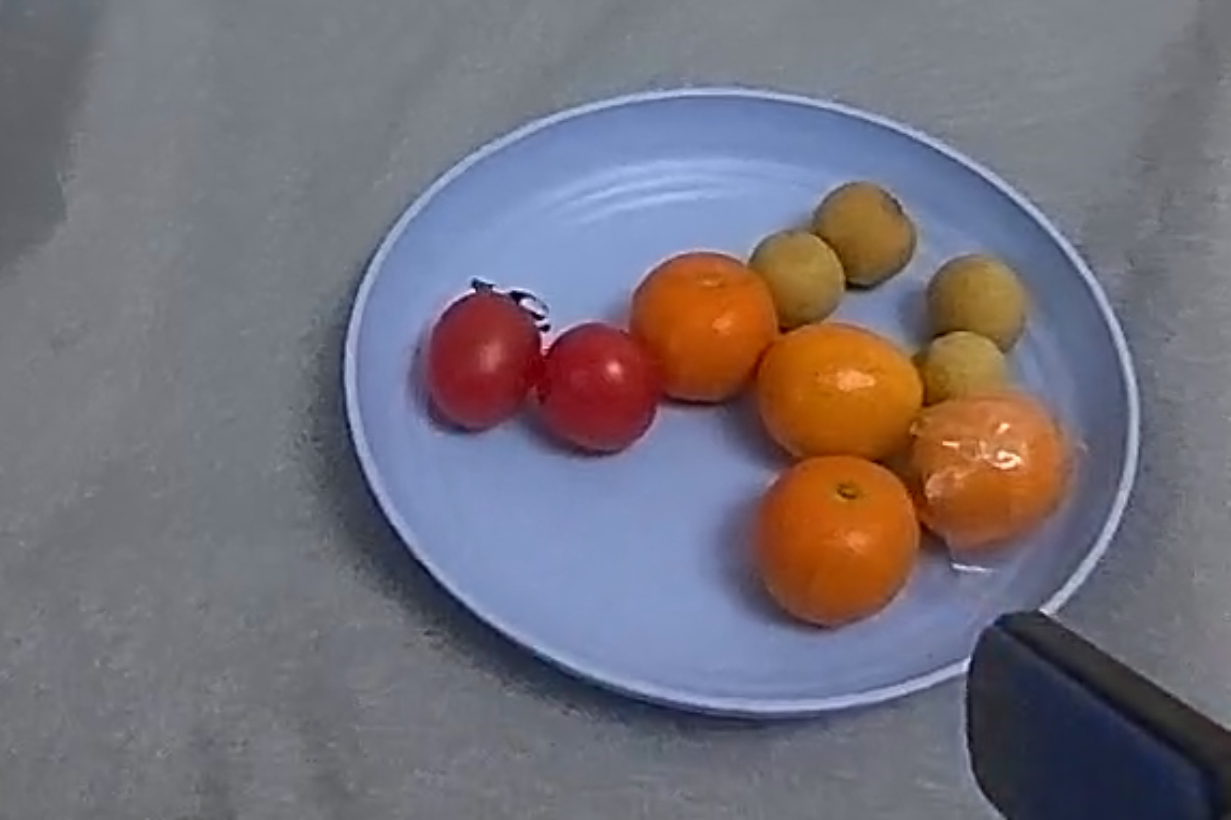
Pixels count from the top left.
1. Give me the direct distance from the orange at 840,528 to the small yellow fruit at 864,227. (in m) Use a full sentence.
The vector from the orange at 840,528 to the small yellow fruit at 864,227 has a length of 0.105 m.
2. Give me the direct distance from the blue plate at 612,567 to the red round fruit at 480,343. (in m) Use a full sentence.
The vector from the blue plate at 612,567 to the red round fruit at 480,343 has a length of 0.064 m.
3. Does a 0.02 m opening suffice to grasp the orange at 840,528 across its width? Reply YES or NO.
NO.
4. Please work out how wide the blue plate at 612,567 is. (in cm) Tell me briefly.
Width-wise, the blue plate at 612,567 comes in at 19.9 cm.
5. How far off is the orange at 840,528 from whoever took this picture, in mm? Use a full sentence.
Relative to the camera, the orange at 840,528 sits at a depth of 350 mm.
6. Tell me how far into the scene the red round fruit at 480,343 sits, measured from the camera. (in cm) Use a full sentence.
From where the picture was taken, the red round fruit at 480,343 is about 39.4 cm away.
